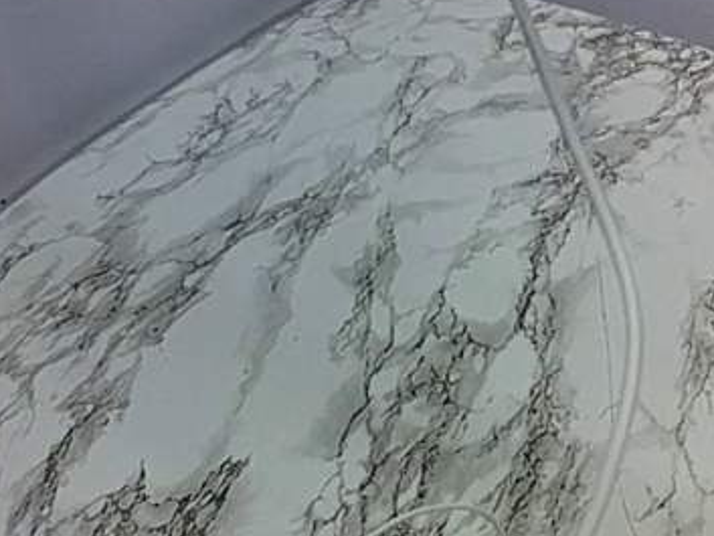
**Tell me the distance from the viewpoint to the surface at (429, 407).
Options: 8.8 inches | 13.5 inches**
13.5 inches

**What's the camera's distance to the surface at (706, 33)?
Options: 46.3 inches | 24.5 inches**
24.5 inches

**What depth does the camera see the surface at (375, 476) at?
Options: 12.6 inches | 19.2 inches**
12.6 inches

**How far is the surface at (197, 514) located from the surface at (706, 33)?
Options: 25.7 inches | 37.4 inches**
25.7 inches

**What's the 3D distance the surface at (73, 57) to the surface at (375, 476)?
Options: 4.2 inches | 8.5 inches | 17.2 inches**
17.2 inches

